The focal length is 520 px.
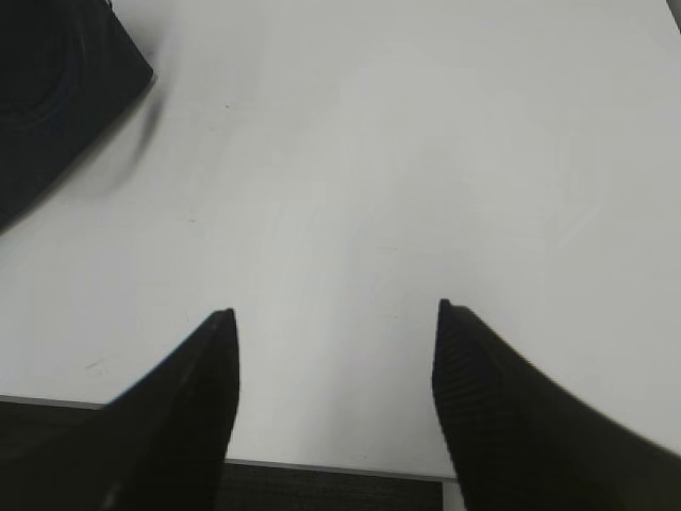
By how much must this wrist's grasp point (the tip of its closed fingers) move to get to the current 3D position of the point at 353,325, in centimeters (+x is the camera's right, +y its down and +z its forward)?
(0.8, 3.4, 22.4)

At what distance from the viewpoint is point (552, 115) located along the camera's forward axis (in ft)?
1.490

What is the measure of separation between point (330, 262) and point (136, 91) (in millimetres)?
252

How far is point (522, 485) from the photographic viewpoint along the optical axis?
7.3 centimetres

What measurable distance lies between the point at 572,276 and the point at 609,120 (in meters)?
0.166

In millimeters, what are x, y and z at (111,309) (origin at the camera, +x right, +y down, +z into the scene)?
(-156, 49, 355)

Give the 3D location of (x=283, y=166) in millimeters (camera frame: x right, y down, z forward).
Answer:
(-49, -57, 427)

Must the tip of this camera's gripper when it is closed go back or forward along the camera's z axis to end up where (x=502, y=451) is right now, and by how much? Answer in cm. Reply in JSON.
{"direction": "back", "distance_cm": 4.0}

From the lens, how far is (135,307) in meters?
0.355

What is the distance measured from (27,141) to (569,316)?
0.390 meters

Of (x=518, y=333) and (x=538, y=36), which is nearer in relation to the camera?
(x=518, y=333)

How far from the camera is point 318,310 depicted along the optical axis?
352 mm

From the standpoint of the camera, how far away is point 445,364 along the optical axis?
0.368 feet

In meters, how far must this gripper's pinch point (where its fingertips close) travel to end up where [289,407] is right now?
0.212

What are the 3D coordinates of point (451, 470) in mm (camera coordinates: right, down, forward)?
(61, 131, 295)

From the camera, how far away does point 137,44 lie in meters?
0.525

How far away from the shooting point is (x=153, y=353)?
1.103 ft

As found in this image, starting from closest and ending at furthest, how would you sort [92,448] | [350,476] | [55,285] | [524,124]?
[92,448]
[350,476]
[55,285]
[524,124]

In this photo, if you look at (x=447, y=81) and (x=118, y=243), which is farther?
(x=447, y=81)

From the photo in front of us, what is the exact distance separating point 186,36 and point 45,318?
0.315m

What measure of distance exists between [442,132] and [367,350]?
20.8cm

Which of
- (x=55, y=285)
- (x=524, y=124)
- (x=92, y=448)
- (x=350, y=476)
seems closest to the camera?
(x=92, y=448)

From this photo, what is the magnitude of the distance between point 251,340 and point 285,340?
22mm

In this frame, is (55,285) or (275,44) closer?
(55,285)

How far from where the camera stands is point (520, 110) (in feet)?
1.507

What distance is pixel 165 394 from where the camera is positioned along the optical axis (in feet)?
0.271

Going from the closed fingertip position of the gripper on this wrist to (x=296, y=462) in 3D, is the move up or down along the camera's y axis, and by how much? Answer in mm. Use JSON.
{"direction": "down", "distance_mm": 103}
